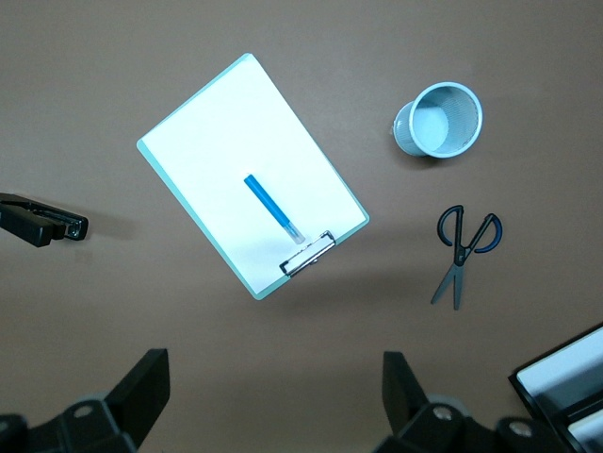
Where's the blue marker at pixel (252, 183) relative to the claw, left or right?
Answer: That's left.
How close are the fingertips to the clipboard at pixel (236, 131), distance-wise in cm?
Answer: 44.3 centimeters.
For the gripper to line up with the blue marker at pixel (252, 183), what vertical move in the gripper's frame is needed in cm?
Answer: Around 8.1 centimeters up, I think.
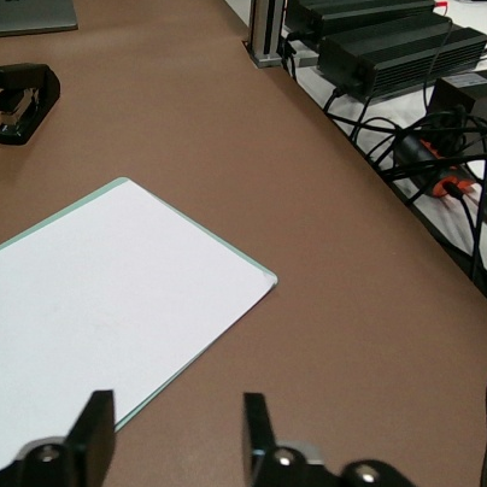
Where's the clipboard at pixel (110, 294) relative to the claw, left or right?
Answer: That's left.
